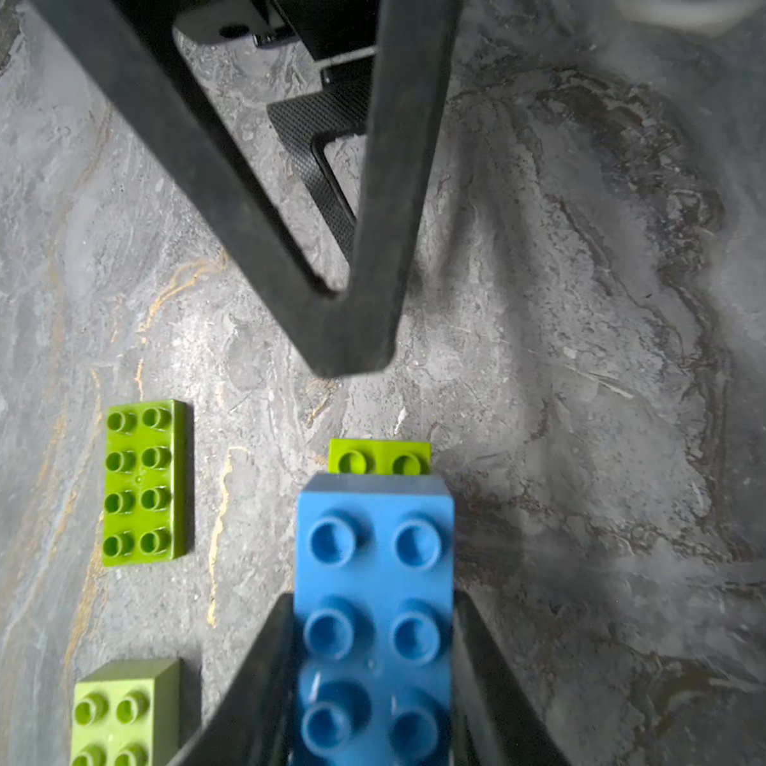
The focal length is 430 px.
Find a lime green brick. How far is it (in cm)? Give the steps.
Location: (146, 429)
Opposite edges: (105, 482), (186, 484)
Apparent size = sqrt((186 - 105)^2 + (484 - 482)^2) = 81 px
True size: about 3.5 cm
Distance from the camera = focal length * true size / apparent size = 430 * 3.5 / 81 = 18.6 cm
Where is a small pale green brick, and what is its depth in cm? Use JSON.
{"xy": [354, 456], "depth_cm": 13.9}
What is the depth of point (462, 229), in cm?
20.3
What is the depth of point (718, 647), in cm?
16.5
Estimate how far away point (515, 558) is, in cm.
17.6
